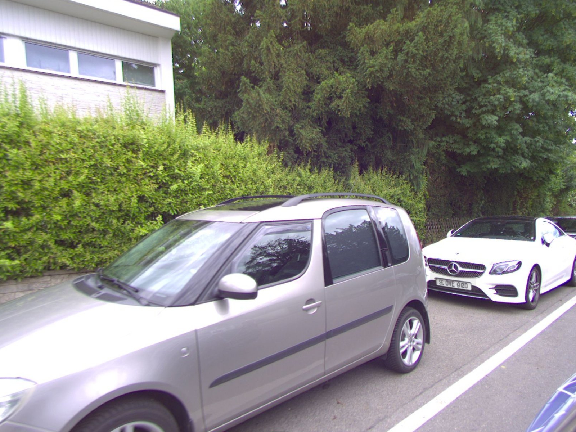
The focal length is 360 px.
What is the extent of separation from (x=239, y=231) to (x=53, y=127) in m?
3.69

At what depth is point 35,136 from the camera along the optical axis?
14.4ft

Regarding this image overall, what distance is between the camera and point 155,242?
3.08 m

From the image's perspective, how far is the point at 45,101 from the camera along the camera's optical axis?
4.94m

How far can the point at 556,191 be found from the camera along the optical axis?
21083 mm

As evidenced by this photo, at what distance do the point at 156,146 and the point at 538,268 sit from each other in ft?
20.2

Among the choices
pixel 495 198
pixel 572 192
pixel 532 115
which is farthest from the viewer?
pixel 572 192

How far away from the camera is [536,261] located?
19.7 ft

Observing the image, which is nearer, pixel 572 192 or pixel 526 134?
pixel 526 134

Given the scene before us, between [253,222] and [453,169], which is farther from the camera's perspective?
[453,169]

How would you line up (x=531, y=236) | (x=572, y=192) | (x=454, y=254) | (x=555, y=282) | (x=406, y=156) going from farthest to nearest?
(x=572, y=192), (x=406, y=156), (x=531, y=236), (x=555, y=282), (x=454, y=254)

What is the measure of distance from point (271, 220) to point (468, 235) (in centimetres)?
559

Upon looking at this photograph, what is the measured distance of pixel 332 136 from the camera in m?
8.14

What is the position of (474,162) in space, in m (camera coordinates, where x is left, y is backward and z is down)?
(-5.69, -11.01, -1.56)

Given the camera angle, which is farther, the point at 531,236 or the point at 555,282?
the point at 531,236

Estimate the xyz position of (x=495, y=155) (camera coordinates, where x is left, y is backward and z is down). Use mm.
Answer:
(-6621, -11538, -1855)

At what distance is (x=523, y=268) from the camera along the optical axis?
5462 millimetres

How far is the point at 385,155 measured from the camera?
9.03 m

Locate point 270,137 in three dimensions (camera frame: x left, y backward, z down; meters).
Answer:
(0.34, -7.08, -1.51)

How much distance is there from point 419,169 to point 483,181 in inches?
227

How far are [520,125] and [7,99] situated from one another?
1320 centimetres

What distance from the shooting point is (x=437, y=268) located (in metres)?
6.15

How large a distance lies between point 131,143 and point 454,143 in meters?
9.44
